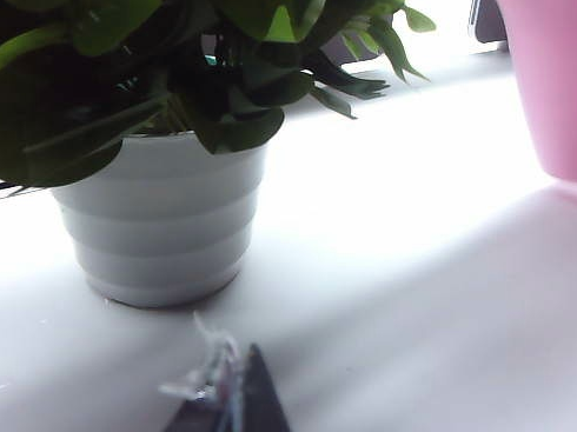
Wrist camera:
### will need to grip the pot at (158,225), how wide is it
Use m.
0.123 metres

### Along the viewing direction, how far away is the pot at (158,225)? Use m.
0.311 metres

